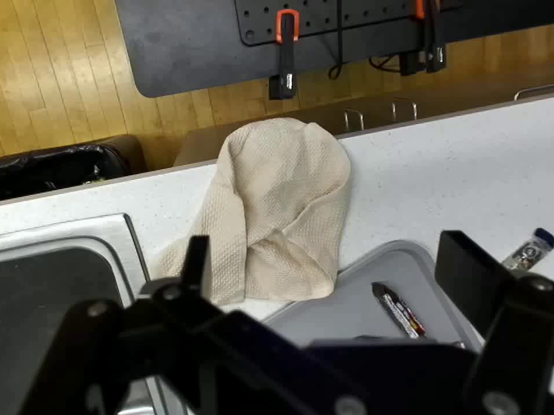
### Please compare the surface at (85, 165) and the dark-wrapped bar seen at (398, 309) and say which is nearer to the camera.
The nearer one is the dark-wrapped bar seen at (398, 309).

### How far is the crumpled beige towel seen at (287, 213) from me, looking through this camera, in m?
0.589 meters.

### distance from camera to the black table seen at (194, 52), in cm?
54.2 centimeters from the camera.

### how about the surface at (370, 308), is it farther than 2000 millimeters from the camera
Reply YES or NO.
NO

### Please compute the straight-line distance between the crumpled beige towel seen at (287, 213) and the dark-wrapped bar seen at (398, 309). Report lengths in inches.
It's about 9.6 inches.

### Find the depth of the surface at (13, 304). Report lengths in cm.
67.8 centimeters.

